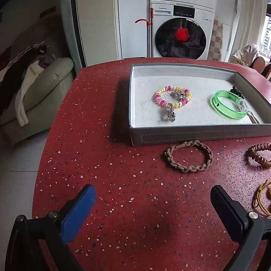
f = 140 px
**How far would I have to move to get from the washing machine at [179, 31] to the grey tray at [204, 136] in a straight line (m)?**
Roughly 1.24 meters in a straight line.

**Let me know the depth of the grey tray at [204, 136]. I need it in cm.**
Roughly 17 centimeters from the viewpoint.

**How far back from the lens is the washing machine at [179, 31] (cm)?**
Somewhere near 93 centimeters.

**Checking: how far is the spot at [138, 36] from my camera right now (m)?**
About 1.02 meters.

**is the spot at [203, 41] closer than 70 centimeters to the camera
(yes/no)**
no

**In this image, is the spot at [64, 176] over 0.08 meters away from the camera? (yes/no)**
yes

